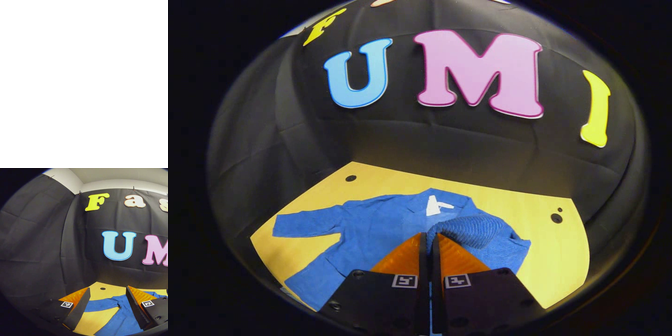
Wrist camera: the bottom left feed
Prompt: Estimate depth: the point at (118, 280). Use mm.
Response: around 730 millimetres

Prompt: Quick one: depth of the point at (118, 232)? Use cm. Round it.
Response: around 68 centimetres

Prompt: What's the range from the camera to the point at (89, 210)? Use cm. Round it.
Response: around 80 centimetres

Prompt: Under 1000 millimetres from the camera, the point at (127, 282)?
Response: yes

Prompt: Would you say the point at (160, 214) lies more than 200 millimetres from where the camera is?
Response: yes

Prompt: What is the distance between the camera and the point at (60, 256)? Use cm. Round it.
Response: around 83 centimetres

